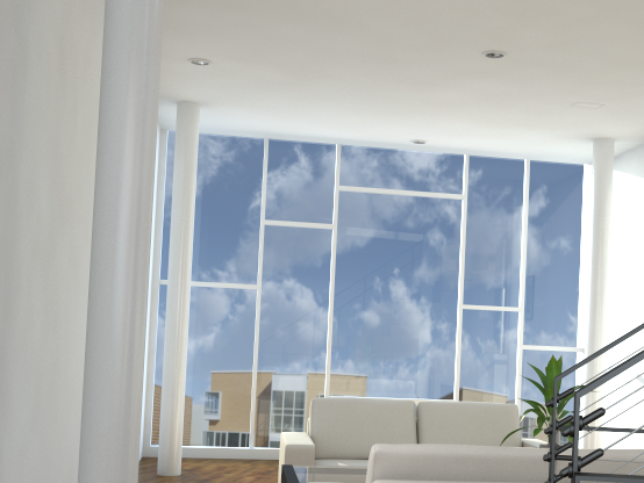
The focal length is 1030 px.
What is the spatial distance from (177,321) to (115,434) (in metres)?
4.10

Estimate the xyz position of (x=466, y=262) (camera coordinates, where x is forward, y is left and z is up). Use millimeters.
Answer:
(8005, -1132, -167)

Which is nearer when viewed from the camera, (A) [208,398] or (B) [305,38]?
(B) [305,38]

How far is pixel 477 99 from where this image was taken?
6238mm

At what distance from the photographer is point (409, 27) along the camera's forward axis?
4.93m

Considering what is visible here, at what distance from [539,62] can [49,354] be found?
312 cm

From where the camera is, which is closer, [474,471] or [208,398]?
[474,471]

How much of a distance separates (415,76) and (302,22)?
1027 mm

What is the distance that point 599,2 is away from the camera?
14.4 ft

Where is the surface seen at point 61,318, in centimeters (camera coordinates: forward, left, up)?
(353, 86, -26)

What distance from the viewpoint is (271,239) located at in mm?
7870

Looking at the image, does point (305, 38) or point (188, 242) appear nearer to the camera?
point (305, 38)

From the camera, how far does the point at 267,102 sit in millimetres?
6711

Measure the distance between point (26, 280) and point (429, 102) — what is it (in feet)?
12.9

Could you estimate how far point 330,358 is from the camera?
780cm

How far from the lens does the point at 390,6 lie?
465cm

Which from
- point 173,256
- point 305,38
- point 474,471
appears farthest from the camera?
point 173,256

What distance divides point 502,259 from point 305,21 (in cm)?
361

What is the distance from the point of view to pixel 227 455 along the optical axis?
7.64m

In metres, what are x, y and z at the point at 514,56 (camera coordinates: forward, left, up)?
(5.28, -0.99, 0.95)

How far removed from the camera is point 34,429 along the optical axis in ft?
10.2

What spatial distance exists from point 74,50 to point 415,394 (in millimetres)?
4899

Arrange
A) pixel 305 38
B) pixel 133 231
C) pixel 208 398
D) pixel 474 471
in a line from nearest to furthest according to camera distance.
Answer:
1. pixel 133 231
2. pixel 474 471
3. pixel 305 38
4. pixel 208 398
